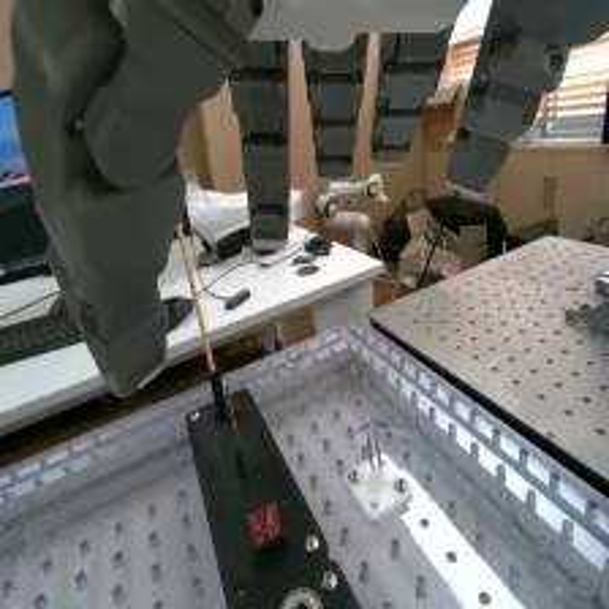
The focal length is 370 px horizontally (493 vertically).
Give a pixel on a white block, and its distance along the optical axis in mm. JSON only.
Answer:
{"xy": [379, 493], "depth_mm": 271}

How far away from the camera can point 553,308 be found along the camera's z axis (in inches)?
18.12

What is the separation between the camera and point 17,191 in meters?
0.864

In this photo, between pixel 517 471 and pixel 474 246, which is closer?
pixel 517 471

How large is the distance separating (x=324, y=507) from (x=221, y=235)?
35.78 inches

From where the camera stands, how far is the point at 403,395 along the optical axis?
0.369 meters

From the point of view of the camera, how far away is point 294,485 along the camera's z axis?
0.290 m

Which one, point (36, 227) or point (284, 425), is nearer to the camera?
point (284, 425)

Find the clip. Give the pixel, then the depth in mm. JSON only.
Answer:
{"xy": [373, 447], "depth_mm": 319}

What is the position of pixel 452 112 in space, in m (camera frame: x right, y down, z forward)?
(1.127, -1.121, 2.894)

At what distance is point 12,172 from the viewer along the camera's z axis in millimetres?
857

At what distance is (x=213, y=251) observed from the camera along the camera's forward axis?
107.8 cm

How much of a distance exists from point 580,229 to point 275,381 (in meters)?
2.606

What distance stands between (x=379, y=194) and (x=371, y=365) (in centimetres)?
253.4

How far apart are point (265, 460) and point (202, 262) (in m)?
0.815

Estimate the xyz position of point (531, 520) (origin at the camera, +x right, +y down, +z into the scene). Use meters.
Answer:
(0.148, 0.109, 0.245)

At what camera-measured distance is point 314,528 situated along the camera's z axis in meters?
0.256

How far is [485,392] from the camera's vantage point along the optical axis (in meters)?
0.355

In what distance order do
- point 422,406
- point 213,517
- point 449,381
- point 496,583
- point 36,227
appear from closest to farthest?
point 496,583 < point 213,517 < point 422,406 < point 449,381 < point 36,227
